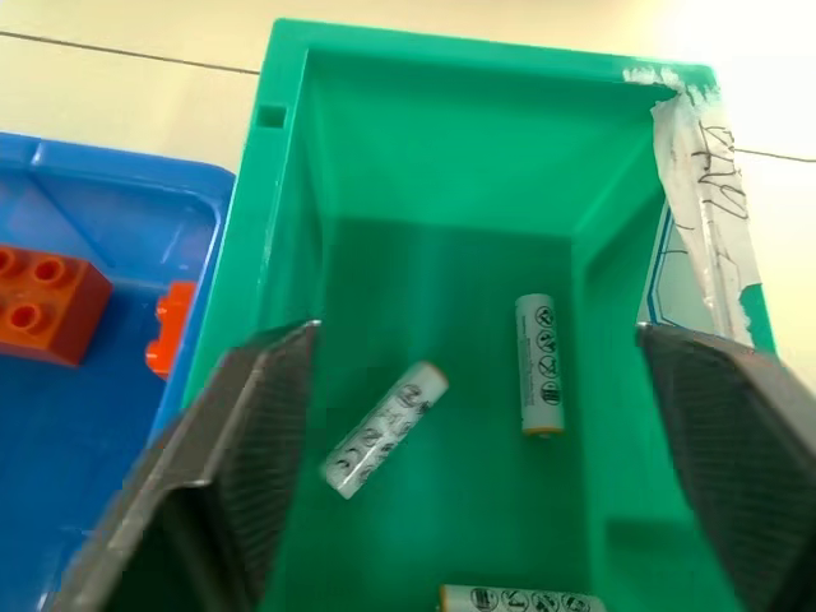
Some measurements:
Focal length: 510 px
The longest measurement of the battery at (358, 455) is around 5 cm.
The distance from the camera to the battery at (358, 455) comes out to 17 cm.
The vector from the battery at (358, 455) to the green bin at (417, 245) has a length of 9 cm.
